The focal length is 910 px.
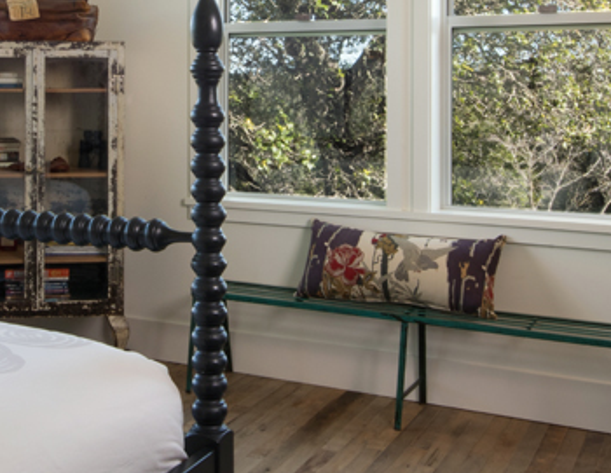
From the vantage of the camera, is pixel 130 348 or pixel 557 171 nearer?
pixel 557 171

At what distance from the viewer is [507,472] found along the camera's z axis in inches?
118

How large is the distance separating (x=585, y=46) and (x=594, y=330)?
42.4 inches

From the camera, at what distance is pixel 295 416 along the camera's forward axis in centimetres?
358

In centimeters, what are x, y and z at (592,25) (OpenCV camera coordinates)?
(107, -78, 344)

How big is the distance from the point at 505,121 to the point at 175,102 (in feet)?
5.03

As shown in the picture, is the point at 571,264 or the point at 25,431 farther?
the point at 571,264

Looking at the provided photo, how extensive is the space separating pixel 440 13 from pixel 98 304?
192cm

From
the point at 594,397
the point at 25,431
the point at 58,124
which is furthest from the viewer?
the point at 58,124

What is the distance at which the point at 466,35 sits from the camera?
3696 mm

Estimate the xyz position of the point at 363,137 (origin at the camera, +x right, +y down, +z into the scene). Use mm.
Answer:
(251, -422, 3926)

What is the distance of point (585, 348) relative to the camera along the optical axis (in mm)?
3439

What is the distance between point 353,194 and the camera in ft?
13.1

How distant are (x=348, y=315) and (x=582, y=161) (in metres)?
1.10

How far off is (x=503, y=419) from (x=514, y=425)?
0.22 ft

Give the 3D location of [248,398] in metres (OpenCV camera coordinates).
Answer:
(-0.24, 0.68, 3.80)

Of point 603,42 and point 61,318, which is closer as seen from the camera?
point 603,42

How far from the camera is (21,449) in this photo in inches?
54.6

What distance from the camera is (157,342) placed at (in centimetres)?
440

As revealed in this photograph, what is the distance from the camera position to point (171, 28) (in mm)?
4247

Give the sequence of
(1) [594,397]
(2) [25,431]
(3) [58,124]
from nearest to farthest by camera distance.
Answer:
1. (2) [25,431]
2. (1) [594,397]
3. (3) [58,124]

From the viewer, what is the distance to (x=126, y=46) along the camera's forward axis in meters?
4.38

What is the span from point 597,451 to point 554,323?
1.60ft
